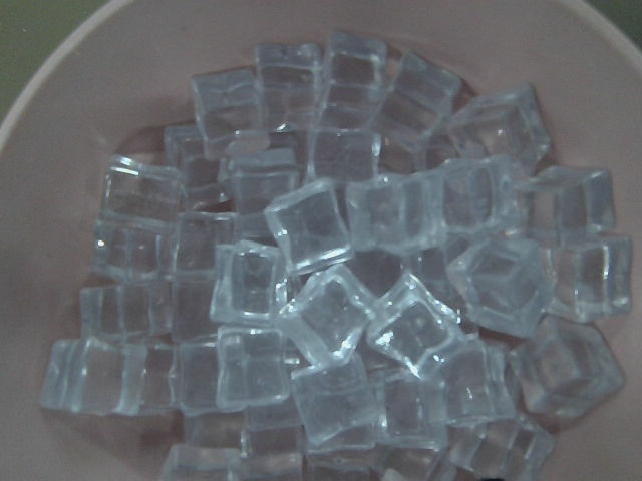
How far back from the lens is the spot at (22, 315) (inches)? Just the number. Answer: 5.4
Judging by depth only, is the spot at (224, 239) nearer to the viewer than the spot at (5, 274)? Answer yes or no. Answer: no
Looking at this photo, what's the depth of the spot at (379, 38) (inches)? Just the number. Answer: 5.9
